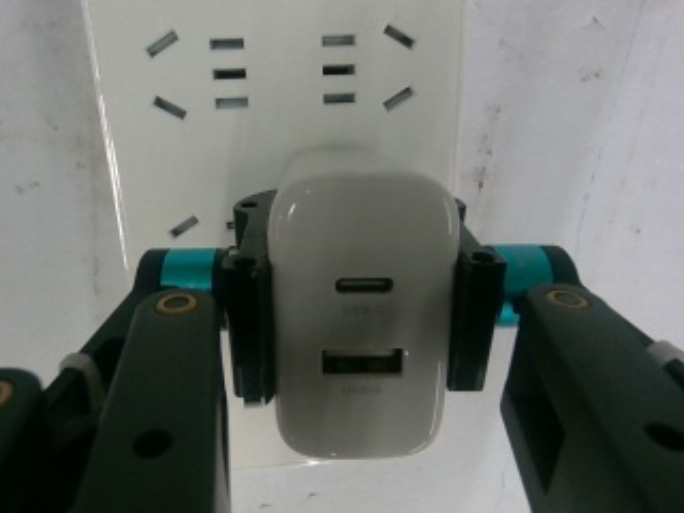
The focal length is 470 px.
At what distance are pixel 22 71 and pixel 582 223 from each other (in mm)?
179

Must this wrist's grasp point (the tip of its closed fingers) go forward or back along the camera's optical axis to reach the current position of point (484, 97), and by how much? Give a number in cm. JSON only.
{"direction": "forward", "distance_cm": 3.3}

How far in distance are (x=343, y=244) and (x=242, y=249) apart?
1.7 cm

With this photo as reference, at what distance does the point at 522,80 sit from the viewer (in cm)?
14.6

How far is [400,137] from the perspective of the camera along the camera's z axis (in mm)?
115

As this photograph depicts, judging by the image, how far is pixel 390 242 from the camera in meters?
0.08

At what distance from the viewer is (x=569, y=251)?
0.17 meters

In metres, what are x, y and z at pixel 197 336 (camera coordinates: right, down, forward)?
(-0.019, 0.011, 0.060)

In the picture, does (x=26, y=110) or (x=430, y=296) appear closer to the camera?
(x=430, y=296)

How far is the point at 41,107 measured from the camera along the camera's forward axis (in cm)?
12.4

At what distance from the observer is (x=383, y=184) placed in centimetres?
7.5

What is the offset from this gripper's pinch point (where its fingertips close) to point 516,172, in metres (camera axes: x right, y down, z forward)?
(0.056, -0.034, 0.042)

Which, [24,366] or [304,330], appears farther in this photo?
[24,366]

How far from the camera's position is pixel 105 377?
63 mm

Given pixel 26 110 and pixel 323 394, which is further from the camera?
pixel 26 110

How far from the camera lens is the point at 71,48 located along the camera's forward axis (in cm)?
12.2

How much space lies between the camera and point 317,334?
0.257 feet

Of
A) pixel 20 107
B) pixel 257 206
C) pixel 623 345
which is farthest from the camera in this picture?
pixel 20 107

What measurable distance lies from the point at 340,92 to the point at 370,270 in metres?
0.05

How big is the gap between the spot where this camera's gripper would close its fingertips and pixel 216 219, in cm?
3.5

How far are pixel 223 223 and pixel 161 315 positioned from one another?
5.3 cm

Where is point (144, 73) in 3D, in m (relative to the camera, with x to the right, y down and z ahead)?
(-0.044, -0.041, 0.101)

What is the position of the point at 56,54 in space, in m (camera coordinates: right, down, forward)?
(-0.079, -0.056, 0.121)

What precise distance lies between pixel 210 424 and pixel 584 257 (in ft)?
0.51

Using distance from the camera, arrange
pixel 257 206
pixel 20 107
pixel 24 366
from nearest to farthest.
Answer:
pixel 257 206 < pixel 20 107 < pixel 24 366

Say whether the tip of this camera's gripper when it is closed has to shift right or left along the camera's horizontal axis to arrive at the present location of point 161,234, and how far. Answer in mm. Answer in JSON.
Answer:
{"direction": "left", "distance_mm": 45}

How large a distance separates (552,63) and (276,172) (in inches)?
3.72
